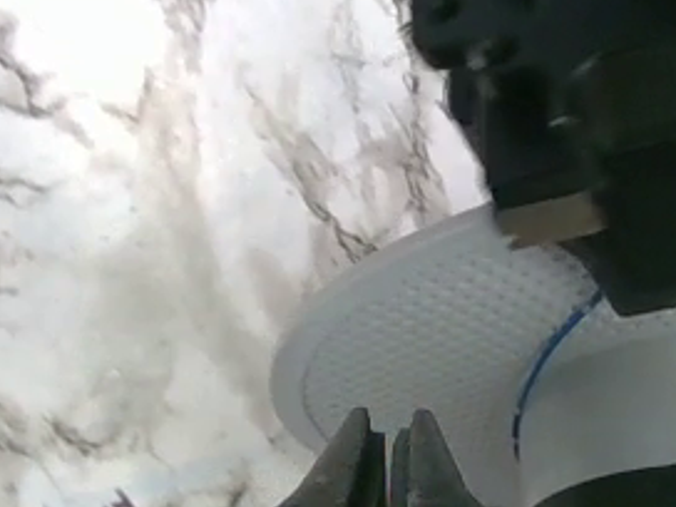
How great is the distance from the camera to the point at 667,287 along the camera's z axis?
16.0 centimetres

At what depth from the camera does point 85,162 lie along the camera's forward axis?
0.31 meters

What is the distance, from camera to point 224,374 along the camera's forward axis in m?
0.31

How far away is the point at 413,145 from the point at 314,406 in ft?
0.43

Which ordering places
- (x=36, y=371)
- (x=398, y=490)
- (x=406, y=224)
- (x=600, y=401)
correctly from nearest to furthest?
1. (x=398, y=490)
2. (x=600, y=401)
3. (x=36, y=371)
4. (x=406, y=224)

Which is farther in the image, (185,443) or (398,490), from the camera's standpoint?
(185,443)

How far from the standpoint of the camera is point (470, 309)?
184 mm

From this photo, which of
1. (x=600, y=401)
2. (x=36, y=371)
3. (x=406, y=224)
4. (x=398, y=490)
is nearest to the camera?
(x=398, y=490)

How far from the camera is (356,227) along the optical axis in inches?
12.66

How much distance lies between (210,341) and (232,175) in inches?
2.11

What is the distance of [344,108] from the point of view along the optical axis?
328mm

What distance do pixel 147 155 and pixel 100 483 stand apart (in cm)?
10.1

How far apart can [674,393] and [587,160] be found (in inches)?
4.69

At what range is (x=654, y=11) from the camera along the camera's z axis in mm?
76

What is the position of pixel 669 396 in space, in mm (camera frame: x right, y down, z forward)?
(65, 28, 185)

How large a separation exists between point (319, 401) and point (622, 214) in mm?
97

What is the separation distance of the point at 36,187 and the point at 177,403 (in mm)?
78

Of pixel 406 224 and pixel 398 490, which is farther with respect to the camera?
pixel 406 224

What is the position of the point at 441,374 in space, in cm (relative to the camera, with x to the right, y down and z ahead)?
(2.2, 2.6, 20.6)

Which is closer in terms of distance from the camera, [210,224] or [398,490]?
[398,490]

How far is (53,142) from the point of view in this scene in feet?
1.02

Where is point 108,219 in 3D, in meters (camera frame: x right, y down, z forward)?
(-0.070, -0.010, 0.309)

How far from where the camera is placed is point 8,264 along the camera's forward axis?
0.30m
